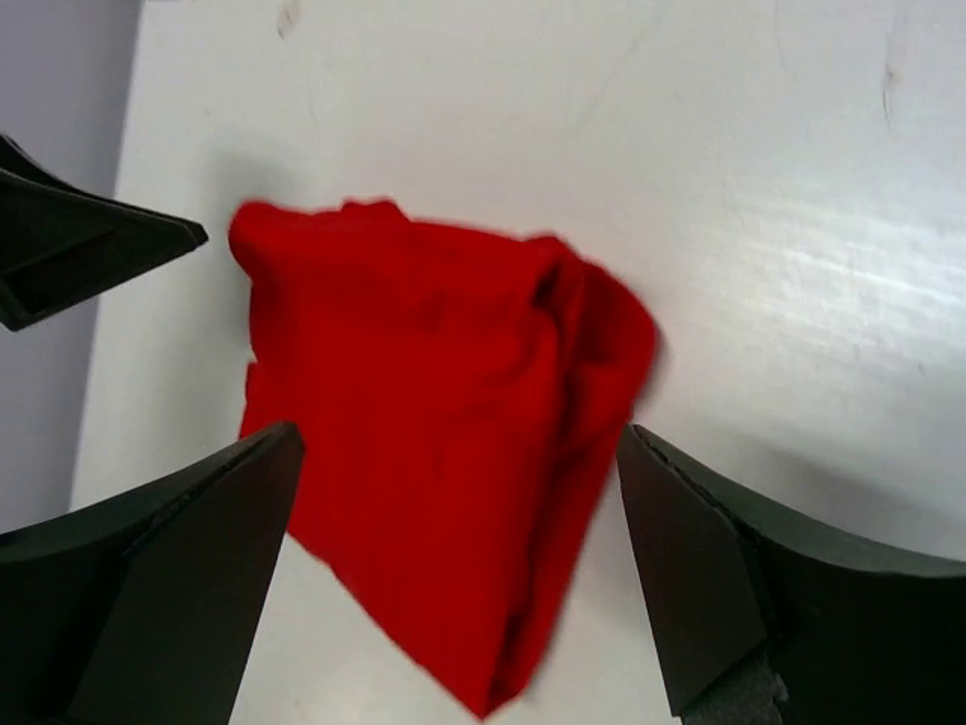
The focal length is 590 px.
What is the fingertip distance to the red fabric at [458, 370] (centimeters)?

approx. 11.7 cm

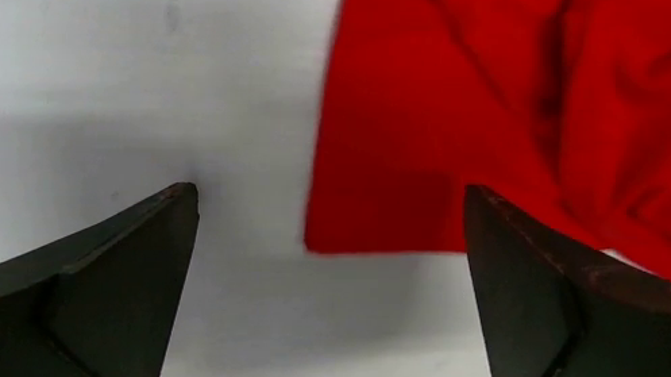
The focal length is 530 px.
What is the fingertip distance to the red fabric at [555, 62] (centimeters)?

approx. 7.5 cm

